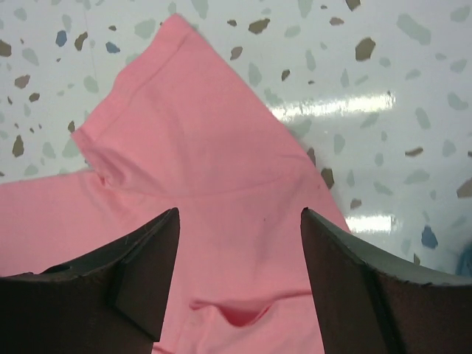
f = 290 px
**Question:** The pink cloth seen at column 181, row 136, left or right of the fingertips, and how much? Give it in cm. Digits only. Positive means right.
**Answer:** -5.7

**Question:** Along the approach direction, how far must the gripper still advance to reach the pink cloth? Give it in cm. Digits only.
**Answer:** 13.0

